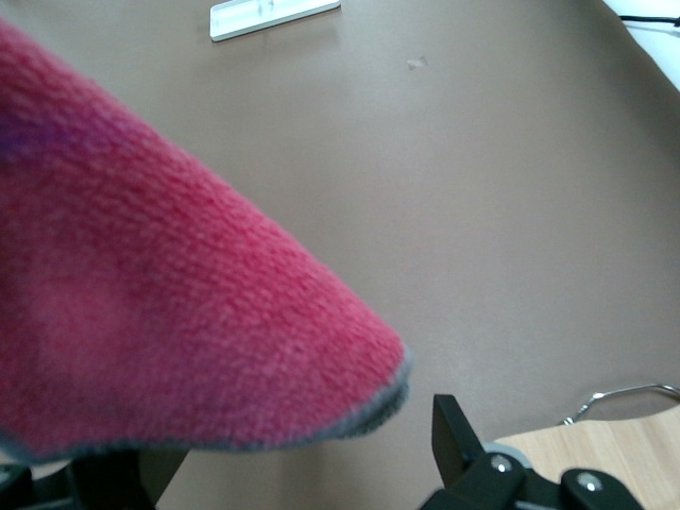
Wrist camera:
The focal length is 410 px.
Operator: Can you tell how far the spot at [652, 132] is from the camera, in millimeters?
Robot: 461 mm
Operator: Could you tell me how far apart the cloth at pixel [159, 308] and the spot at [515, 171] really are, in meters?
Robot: 0.457 m
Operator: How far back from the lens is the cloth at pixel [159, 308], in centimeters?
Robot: 9.9 cm
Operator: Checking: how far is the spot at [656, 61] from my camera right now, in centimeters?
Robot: 51.6 cm
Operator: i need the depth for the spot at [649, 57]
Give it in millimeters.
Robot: 518 mm
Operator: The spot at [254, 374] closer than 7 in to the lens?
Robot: yes
